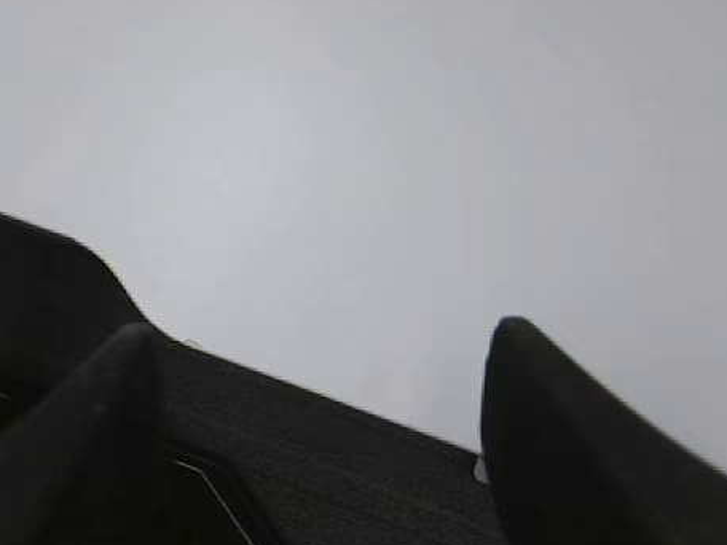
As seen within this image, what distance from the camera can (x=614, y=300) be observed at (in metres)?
0.31

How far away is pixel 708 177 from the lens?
323 millimetres

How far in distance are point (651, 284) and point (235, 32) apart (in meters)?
0.20

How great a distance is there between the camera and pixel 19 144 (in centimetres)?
32.1

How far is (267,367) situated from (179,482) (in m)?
0.64

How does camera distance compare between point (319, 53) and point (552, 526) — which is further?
point (319, 53)

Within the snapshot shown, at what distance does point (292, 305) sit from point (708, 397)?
161 mm

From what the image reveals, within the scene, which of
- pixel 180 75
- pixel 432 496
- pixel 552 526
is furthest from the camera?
pixel 432 496

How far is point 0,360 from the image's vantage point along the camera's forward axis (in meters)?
0.99

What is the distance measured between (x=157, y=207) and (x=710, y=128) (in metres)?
0.23

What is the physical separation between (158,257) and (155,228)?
12 mm

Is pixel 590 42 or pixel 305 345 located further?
pixel 590 42

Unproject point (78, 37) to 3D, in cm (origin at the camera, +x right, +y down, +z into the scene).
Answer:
(-12.4, -10.2, 33.1)

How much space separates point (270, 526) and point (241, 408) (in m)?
0.14

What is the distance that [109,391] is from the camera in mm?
96

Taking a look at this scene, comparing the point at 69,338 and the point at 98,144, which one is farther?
the point at 69,338

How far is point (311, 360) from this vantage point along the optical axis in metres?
0.30

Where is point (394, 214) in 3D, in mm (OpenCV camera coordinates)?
(13, -24, 317)

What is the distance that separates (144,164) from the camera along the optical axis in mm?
320

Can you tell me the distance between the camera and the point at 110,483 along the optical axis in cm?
9.7

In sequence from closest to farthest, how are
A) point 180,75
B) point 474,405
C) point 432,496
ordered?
1. point 474,405
2. point 180,75
3. point 432,496

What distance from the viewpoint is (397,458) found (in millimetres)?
989

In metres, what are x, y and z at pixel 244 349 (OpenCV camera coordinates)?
(-0.046, 0.030, 0.305)
